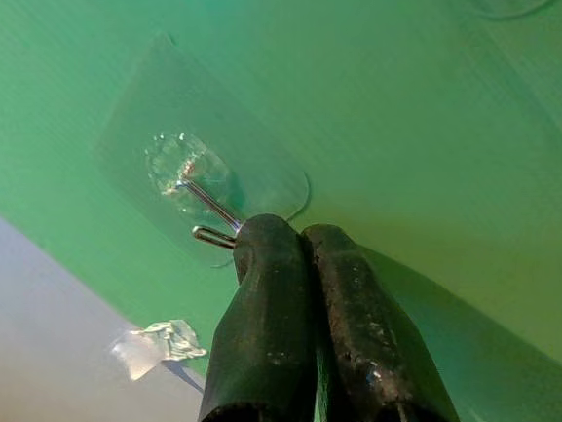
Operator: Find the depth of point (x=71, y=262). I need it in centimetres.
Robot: Roughly 17.9cm from the viewpoint.
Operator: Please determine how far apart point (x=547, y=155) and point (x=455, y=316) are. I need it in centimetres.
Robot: They're about 5.1cm apart.
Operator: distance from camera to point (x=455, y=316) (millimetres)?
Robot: About 114mm.
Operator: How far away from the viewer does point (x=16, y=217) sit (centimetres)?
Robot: Maybe 17.3cm.
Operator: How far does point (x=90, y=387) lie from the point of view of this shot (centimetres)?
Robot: Depth: 28.5cm.
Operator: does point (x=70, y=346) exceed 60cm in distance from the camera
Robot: no
